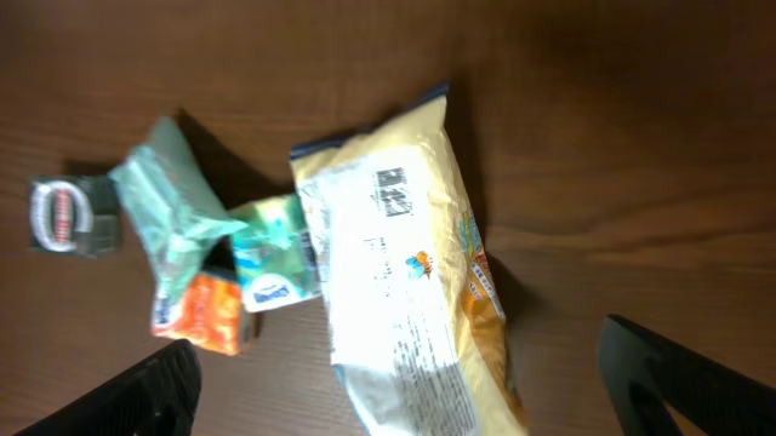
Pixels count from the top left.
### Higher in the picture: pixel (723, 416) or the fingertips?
The fingertips.

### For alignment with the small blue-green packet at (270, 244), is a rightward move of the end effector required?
No.

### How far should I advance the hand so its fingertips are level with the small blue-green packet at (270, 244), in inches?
Roughly 6.0 in.

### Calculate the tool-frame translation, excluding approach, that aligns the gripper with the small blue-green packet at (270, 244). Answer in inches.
Left: 2.9 in / down: 2.0 in.

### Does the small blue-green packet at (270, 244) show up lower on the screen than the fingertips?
No.

